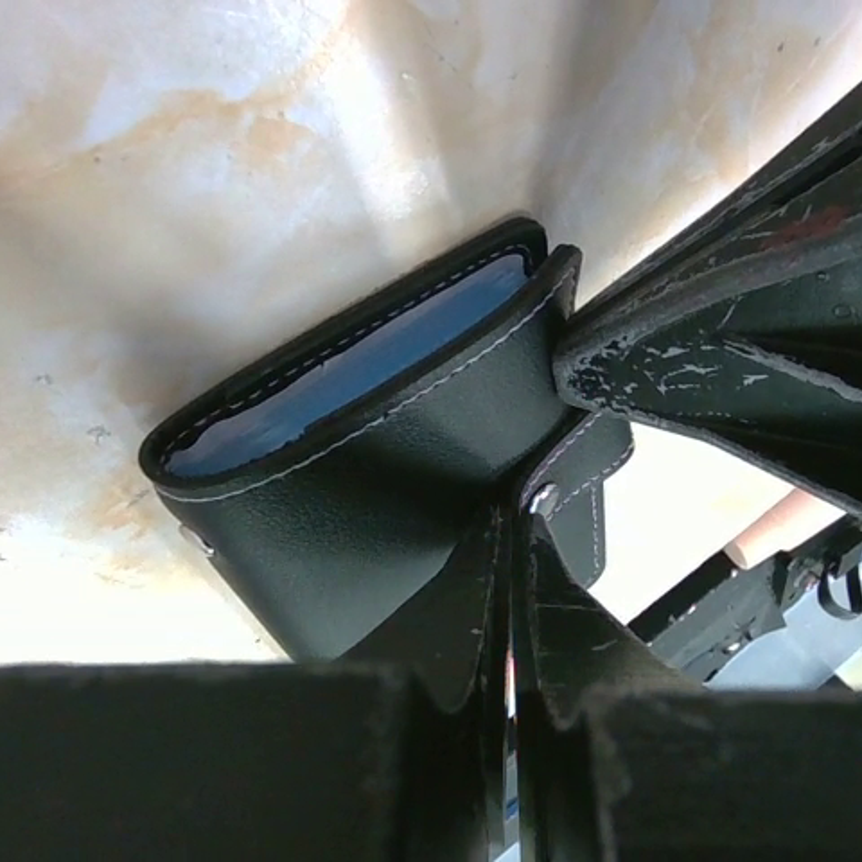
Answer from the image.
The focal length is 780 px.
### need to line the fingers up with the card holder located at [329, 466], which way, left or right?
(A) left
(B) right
A

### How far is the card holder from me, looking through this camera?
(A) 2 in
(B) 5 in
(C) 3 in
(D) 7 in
B

